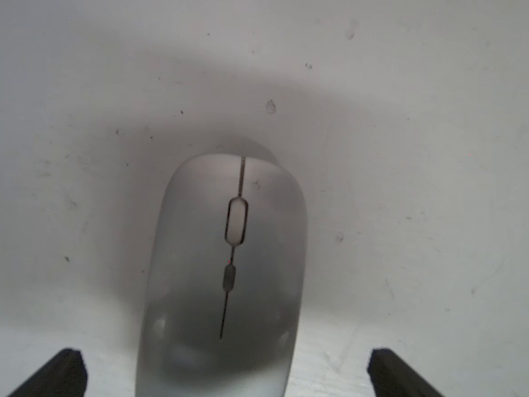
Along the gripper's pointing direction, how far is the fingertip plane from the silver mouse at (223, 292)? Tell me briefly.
1.4 cm along the approach axis.

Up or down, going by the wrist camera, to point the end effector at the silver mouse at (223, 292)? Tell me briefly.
Move the hand up.

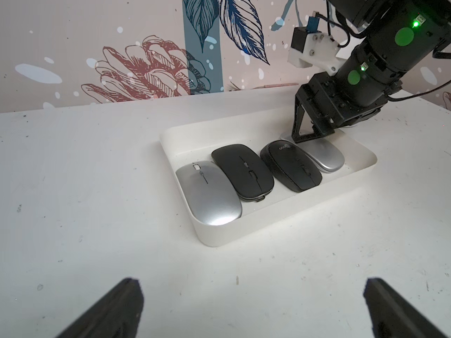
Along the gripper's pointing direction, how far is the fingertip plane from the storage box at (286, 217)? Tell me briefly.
16.2 cm along the approach axis.

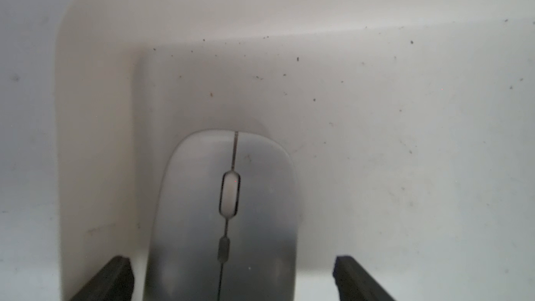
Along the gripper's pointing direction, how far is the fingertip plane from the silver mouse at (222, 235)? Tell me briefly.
0.7 cm along the approach axis.

